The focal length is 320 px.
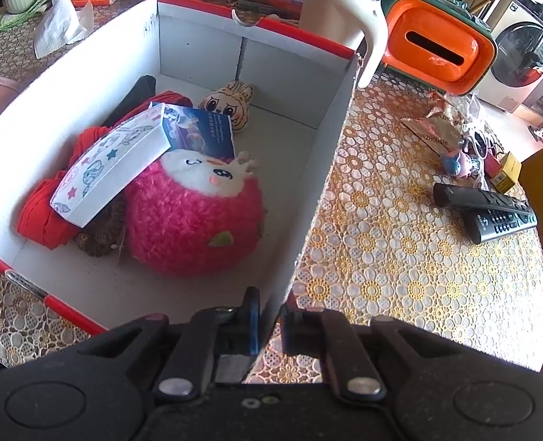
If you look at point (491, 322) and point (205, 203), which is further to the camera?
point (491, 322)

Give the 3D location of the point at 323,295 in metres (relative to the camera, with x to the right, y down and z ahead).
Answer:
(0.044, 0.062, 0.257)

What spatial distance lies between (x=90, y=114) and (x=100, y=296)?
6.38 inches

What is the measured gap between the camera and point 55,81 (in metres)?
0.184

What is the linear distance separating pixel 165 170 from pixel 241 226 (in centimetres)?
5.9

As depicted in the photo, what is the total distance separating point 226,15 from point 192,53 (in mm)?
65

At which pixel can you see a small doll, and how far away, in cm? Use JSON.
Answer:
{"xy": [231, 104], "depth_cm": 28.9}

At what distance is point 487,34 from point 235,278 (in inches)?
18.38

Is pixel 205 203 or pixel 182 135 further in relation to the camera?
pixel 182 135

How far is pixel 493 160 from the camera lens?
36.5 centimetres

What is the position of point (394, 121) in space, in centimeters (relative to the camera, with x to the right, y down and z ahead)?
(16.2, -13.0, 38.2)

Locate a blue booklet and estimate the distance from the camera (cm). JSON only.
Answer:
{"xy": [201, 129], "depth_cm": 25.5}

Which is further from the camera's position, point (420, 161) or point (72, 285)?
point (420, 161)

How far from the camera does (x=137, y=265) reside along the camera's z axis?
22.9 cm

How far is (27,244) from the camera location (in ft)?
0.694

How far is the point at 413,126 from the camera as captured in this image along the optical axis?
0.379 meters

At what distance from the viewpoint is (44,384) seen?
4.7 cm

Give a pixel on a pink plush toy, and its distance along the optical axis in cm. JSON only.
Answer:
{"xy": [192, 224], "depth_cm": 17.5}

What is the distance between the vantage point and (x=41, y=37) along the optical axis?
1.108 feet

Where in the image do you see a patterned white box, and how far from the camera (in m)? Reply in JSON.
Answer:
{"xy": [111, 168], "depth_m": 0.184}

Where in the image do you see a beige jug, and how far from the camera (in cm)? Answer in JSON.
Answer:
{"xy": [342, 5], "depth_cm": 30.2}

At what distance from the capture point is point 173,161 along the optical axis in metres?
0.196

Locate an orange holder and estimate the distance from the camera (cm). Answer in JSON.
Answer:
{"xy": [437, 44], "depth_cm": 36.5}
